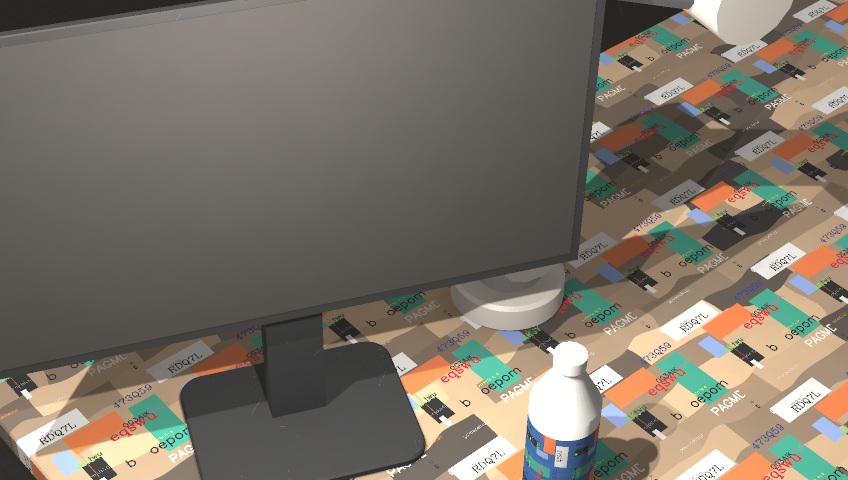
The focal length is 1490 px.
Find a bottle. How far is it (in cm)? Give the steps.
Position in the image: (563, 419)
Edges: (528, 409), (600, 415)
Apparent size = √((600 − 528)² + (415 − 409)²) = 72 px
True size ≈ 6.5 cm
Distance = focal length × true size ÷ apparent size = 1490 × 6.5 ÷ 72 = 134.5 cm
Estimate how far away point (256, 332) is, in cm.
158.3
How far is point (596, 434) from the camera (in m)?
1.342
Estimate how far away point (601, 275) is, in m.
1.657
